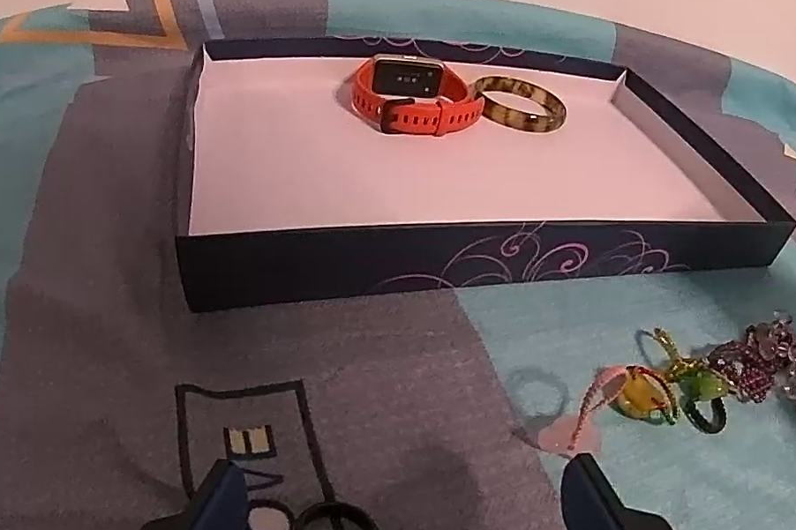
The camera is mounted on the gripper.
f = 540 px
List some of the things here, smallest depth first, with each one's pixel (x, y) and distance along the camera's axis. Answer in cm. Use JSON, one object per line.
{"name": "shallow rectangular box", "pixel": [288, 195], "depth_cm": 22.1}
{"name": "brown striped bracelet", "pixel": [554, 116], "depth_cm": 30.0}
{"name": "red smartwatch", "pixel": [398, 95], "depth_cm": 30.3}

